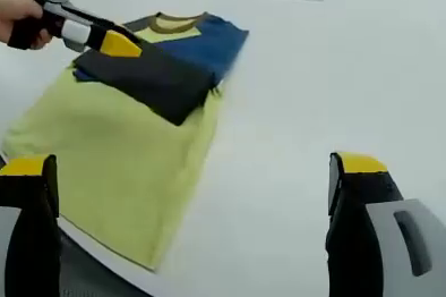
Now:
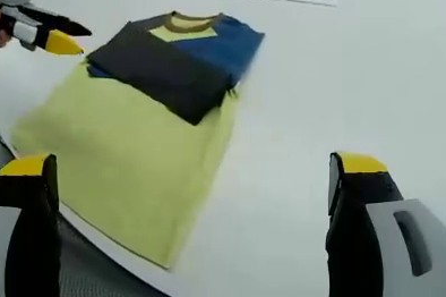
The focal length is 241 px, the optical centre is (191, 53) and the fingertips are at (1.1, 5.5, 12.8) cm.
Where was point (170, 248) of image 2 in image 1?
[156, 248]
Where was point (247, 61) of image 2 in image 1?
[231, 60]
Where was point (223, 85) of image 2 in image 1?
[206, 84]
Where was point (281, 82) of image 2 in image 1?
[266, 79]
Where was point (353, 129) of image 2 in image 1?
[342, 125]
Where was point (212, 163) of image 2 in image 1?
[196, 163]
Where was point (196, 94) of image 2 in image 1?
[179, 94]
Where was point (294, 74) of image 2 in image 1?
[280, 70]
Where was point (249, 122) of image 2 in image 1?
[234, 121]
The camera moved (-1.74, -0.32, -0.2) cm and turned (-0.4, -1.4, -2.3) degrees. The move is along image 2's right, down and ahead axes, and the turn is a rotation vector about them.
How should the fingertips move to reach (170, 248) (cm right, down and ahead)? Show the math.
In image 1: (156, 248)
Lens distortion: too large to triangulate
Depth by eye ≈ 18.3 cm
Right of the camera ≈ -2.1 cm
Down from the camera ≈ 19.7 cm
From the fingertips = (right, down, depth) - fingertips = (-2.1, 19.7, 18.3) - (1.1, 5.5, 12.8) = (-3.2, 14.2, 5.5) cm
Is that point where the fingertips would close? no
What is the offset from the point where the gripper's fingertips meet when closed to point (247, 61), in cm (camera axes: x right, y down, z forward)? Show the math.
In image 1: (231, 60)
Lens distortion: too large to triangulate
Depth by eye ≈ 37.3 cm
Right of the camera ≈ 8.7 cm
Down from the camera ≈ 1.4 cm
From the fingertips = (right, down, depth) - fingertips = (8.7, 1.4, 37.3) - (1.1, 5.5, 12.8) = (7.6, -4.1, 24.5) cm
Is that point where the fingertips would close? no
